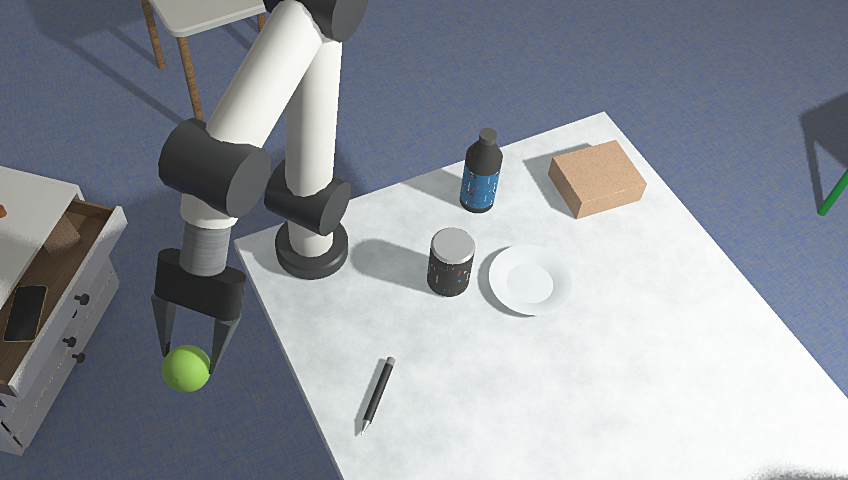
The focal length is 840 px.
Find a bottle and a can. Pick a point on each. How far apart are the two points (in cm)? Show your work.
Bottle: pixel (481, 173), depth ≈ 146.8 cm
Can: pixel (450, 262), depth ≈ 136.1 cm
Offset in the image plane ≈ 16.4 cm
Depth offset = 146.8 − 136.1 = 10.7 cm
Distance = √(offset in the image plane² + depth offset²) = √(16.4² + 10.7²) = 19.6 cm
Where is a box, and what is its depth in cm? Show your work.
Location: (596, 179)
Edges: (558, 190), (635, 167)
Apparent size = √((635 − 558)² + (190 − 167)²) = 80 px
Real size ≈ 15.1 cm
Distance from the camera = focal length × real size / apparent size = 840 × 15.1 / 80 = 158.6 cm
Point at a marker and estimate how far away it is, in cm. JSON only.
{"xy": [378, 393], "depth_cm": 131.9}
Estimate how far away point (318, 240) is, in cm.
140.5
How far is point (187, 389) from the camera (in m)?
1.203
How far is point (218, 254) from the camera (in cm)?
111.8
